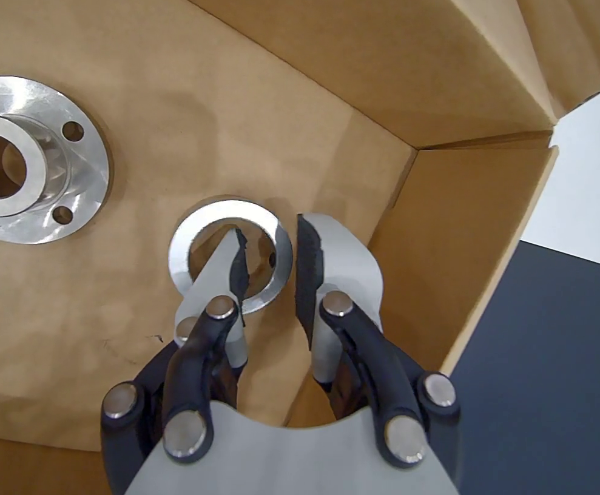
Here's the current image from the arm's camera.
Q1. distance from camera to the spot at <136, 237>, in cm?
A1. 12.0 cm

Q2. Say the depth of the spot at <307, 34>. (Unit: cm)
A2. 9.6 cm

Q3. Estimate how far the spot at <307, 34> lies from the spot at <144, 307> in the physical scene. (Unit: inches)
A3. 5.1 in

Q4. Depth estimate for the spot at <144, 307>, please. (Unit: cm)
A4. 12.9 cm

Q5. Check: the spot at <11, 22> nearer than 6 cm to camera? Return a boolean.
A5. false

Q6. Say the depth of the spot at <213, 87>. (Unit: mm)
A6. 111 mm

